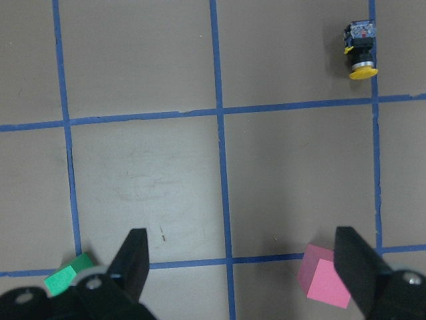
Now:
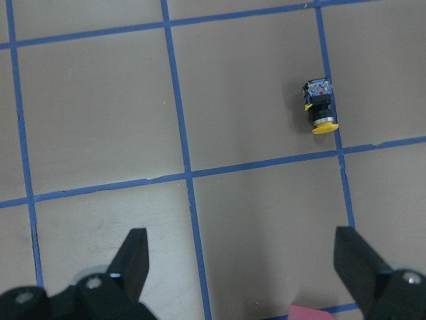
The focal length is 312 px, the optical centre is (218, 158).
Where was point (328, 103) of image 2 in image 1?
[370, 46]
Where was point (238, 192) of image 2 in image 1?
[267, 132]
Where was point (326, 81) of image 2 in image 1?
[370, 23]
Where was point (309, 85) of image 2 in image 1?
[353, 26]
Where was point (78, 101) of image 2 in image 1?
[115, 27]
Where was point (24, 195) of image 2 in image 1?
[61, 118]
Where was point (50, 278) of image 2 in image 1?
[83, 198]
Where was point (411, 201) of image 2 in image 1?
out of view
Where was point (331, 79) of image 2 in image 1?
[376, 22]
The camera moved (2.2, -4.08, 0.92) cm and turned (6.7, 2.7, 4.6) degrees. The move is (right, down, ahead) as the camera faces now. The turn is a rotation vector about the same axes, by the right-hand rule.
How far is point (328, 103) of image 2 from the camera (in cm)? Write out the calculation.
In image 1: (370, 46)
Lens distortion: small
Without the rotation = (370, 46) rotated by (-6.7, -2.7, -4.6) degrees = (340, 77)
Disparity in y = 77 - 103 = -26 px
Pixels from centre = 77 - 158 = -81 px
Depth = (focal length * move down - pixels from centre * move ahead) / disparity = (312 * (-4.08) - (-81) * 0.92) / (-26) = (-1272.96 - (-74.52)) / (-26) = -1198.44 / (-26) = 46.1 cm
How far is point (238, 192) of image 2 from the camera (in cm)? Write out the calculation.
In image 1: (267, 132)
Lens distortion: small
Without the rotation = (267, 132) rotated by (-6.7, -2.7, -4.6) degrees = (251, 165)
Disparity in y = 165 - 192 = -27 px
Pixels from centre = 165 - 158 = 7 px
Depth = (focal length * move down - pixels from centre * move ahead) / disparity = (312 * (-4.08) - 7 * 0.92) / (-27) = (-1272.96 - 6.44) / (-27) = -1279.4 / (-27) = 47.4 cm
